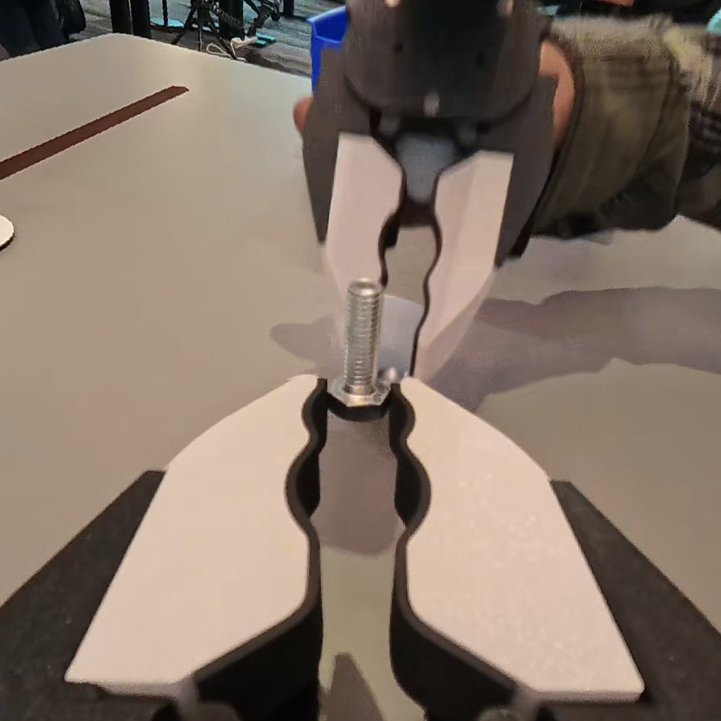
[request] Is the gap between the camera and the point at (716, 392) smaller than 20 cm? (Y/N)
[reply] N.
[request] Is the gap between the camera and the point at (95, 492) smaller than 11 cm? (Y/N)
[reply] N.
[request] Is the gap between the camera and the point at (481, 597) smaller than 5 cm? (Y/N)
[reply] N.
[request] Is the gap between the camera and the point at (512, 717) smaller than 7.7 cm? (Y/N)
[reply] Y.
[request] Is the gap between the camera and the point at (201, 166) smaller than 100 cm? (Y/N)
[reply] Y.
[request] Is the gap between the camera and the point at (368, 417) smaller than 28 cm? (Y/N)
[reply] Y.
